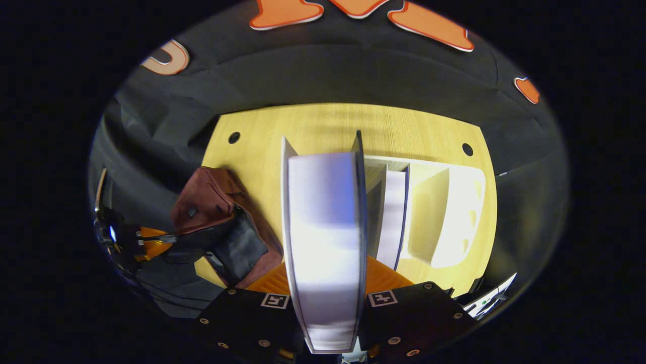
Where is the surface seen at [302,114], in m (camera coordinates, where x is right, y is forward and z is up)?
(-0.076, 0.495, 0.274)

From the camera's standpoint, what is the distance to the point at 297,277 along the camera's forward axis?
0.265 feet

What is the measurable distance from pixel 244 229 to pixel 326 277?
0.398 m

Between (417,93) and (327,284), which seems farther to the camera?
(417,93)

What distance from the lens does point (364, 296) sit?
0.225 ft

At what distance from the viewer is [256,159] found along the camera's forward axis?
49.2cm

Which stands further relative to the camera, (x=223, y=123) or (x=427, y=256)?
(x=223, y=123)

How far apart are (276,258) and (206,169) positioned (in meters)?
0.337

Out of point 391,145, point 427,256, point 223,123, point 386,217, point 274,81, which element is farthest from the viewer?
point 223,123

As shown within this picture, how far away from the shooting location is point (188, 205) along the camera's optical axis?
36.6cm

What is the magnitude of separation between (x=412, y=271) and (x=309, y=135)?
544 millimetres

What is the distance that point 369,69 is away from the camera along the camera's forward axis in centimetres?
24.4

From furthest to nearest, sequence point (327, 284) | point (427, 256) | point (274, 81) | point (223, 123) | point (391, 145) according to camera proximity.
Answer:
1. point (223, 123)
2. point (391, 145)
3. point (274, 81)
4. point (427, 256)
5. point (327, 284)

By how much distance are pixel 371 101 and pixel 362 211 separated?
47.7cm

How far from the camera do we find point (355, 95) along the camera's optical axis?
0.394 m

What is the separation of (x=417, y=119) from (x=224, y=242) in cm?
74.7

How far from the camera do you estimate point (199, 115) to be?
0.454 m

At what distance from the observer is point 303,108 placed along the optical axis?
0.498 m

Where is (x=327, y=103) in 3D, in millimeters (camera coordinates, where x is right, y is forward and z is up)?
(11, 476, 310)

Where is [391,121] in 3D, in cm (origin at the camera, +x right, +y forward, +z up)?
(20.9, 43.7, 22.6)

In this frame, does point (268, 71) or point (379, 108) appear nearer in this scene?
point (268, 71)

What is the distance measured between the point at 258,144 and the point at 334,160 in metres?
0.491

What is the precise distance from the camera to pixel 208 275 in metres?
0.396
